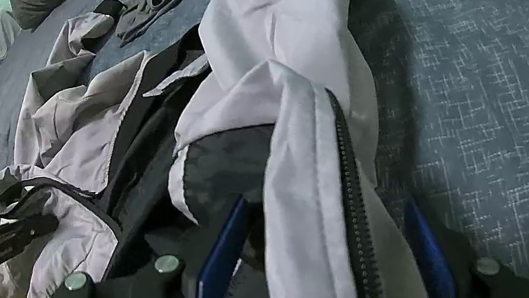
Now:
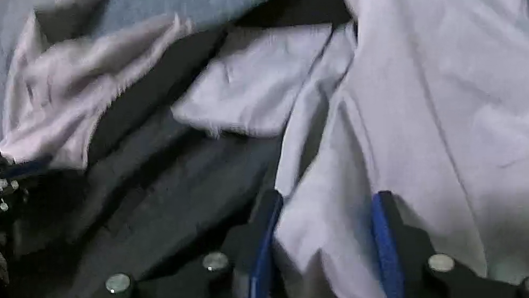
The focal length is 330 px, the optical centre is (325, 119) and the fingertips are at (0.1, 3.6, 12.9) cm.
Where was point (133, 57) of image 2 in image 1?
[126, 90]
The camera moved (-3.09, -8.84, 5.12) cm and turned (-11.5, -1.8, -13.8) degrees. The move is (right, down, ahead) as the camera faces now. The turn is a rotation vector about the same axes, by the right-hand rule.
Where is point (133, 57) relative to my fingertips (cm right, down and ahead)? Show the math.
Same point in image 1: (126, 90)
Lens distortion: too large to triangulate
Depth ≈ 22.1 cm
Right of the camera ≈ -14.8 cm
Down from the camera ≈ -4.7 cm
From the fingertips = (right, down, depth) − fingertips = (-14.8, -4.7, 22.1) − (0.1, 3.6, 12.9) = (-14.9, -8.3, 9.2) cm
Between the fingers? no
